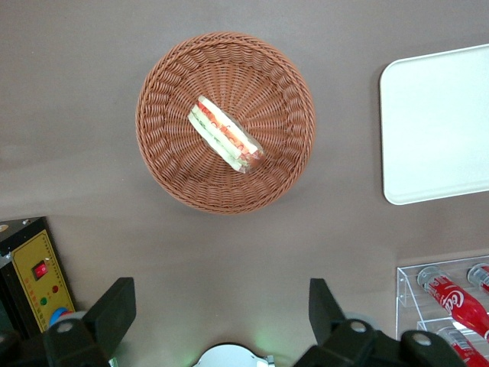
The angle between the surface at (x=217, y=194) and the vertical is 34°.
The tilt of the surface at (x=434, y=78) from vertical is 90°.
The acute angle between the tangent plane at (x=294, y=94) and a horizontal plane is 67°.
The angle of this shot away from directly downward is 16°.
